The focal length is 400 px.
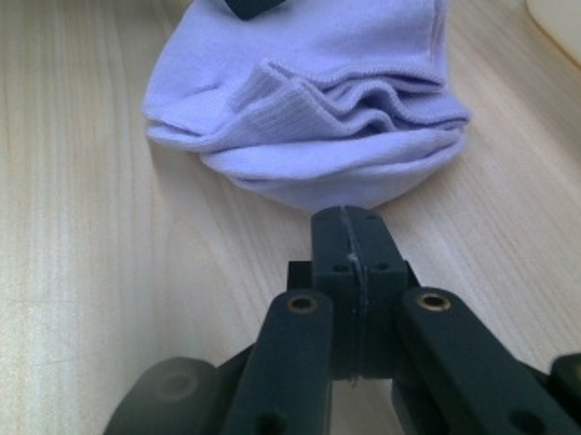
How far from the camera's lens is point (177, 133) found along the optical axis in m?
0.104

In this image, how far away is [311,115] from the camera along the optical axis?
0.092 meters

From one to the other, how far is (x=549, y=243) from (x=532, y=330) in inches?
1.04

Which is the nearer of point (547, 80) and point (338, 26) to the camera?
point (338, 26)

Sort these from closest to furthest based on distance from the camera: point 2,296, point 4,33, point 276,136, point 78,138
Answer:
1. point 276,136
2. point 2,296
3. point 78,138
4. point 4,33

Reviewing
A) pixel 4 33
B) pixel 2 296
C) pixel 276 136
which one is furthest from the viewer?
pixel 4 33

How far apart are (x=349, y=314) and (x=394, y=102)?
6.1 cm

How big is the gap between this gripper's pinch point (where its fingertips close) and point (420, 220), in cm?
2.6

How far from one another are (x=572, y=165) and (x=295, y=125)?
91 millimetres

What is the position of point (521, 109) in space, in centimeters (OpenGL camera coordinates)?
(8.0, 3.7, -13.2)

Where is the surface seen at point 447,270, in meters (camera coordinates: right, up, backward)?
(0.044, -0.015, -0.109)

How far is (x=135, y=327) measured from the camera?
111 mm

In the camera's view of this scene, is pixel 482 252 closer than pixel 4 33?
Yes

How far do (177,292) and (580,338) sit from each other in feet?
0.354

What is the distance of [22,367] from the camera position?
0.360 ft

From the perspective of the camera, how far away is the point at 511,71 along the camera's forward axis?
0.141 meters

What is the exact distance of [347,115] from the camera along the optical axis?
9.7 cm

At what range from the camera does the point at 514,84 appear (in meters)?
0.138

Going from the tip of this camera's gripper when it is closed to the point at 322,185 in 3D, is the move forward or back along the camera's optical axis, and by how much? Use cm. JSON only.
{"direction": "back", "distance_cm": 1.8}

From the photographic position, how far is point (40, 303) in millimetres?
118

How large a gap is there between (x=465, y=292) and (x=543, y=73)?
9.2cm

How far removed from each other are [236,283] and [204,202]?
3.1 cm

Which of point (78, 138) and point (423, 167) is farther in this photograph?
point (78, 138)

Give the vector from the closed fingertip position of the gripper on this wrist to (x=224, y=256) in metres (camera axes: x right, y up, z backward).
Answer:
(-0.033, -0.005, -0.007)

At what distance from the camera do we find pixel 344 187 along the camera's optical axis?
95 mm

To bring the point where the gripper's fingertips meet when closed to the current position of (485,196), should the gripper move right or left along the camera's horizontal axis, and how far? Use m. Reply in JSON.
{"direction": "right", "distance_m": 0.046}

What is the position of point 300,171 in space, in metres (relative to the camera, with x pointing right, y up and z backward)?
(0.002, 0.011, -0.090)
